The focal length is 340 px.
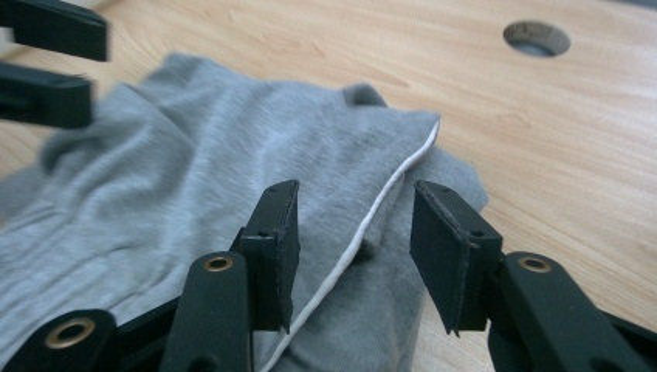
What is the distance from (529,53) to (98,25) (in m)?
0.29

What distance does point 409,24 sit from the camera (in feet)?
0.93

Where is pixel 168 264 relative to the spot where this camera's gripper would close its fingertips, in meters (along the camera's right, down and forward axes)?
(-0.075, 0.026, 0.027)

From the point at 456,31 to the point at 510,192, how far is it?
0.16 meters

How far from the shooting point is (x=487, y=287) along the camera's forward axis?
70 mm

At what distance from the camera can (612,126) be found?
213mm

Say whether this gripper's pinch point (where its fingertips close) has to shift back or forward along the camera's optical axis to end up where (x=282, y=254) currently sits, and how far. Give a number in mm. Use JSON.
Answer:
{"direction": "back", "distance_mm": 40}

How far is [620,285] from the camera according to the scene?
15.9 cm

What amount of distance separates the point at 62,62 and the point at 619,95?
1.389 ft

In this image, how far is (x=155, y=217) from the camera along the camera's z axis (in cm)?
16.0

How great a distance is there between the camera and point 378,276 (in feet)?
0.41

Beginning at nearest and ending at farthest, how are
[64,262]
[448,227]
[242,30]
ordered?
1. [448,227]
2. [64,262]
3. [242,30]

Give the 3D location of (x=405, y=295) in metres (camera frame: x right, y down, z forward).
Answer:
(0.029, 0.041, 0.125)

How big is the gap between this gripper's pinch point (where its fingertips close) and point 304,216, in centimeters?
3.3

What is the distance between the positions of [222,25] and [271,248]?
286mm

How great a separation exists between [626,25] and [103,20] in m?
0.37

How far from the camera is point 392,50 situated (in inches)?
10.48

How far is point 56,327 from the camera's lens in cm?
5.2

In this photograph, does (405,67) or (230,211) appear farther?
(405,67)

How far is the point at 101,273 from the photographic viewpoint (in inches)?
5.65

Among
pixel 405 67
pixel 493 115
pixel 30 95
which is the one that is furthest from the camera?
pixel 405 67

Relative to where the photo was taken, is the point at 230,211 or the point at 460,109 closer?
the point at 230,211

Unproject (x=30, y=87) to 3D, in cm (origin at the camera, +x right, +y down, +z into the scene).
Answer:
(-11.2, -3.7, 12.6)

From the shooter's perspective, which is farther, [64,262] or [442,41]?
[442,41]

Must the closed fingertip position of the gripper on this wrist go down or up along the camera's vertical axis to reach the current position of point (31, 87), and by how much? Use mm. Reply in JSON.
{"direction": "up", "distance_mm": 44}

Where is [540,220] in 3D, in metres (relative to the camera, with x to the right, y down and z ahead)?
(0.113, 0.019, 0.179)

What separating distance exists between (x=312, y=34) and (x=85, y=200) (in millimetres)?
207
